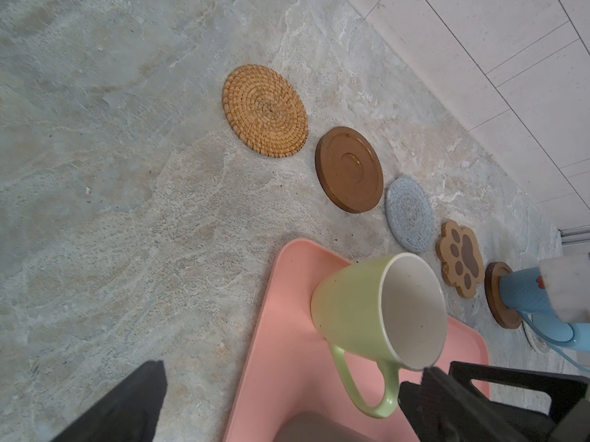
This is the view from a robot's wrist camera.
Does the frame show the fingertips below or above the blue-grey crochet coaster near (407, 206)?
The fingertips appear below the blue-grey crochet coaster near (407, 206) in the frame.
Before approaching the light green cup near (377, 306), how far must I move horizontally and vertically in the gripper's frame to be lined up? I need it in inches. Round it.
The in-plane displacement from the gripper axis to the light green cup near (377, 306) amounts to 2 inches right and 2 inches down.
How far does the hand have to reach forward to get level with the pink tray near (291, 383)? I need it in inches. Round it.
The forward distance from the fingertips along the approach axis to the pink tray near (291, 383) is 4 inches.
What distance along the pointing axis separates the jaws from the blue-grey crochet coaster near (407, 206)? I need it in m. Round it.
Looking down the gripper's axis, the fingertips are behind the blue-grey crochet coaster near (407, 206) by 0.31 metres.
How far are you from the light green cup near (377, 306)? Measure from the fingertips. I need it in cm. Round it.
The distance separating the light green cup near (377, 306) from the fingertips is 12 centimetres.
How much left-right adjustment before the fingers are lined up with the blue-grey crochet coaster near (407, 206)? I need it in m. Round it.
Taken left-right from the claw, the blue-grey crochet coaster near (407, 206) is located 0.17 metres right.
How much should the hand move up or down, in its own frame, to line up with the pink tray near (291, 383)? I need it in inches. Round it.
The up/down move of the end effector in its own frame that lines it up with the pink tray near (291, 383) is 6 inches down.
